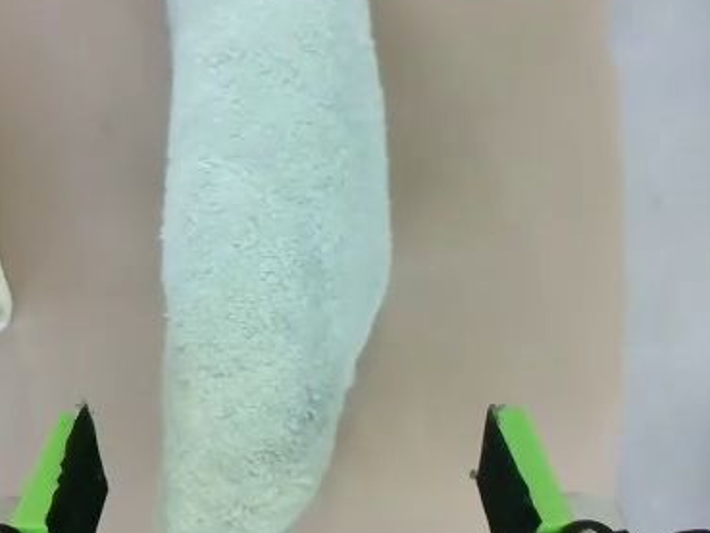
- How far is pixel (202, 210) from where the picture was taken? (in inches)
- Roughly 6.4 inches from the viewpoint.
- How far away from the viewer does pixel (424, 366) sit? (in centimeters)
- Approximately 33.7 centimeters.
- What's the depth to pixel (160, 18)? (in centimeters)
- That's 27.0 centimeters.
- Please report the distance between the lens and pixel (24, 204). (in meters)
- About 0.294 meters from the camera.
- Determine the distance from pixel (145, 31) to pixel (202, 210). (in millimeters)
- Approximately 146 millimeters.
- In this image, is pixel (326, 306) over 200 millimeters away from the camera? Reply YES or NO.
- NO
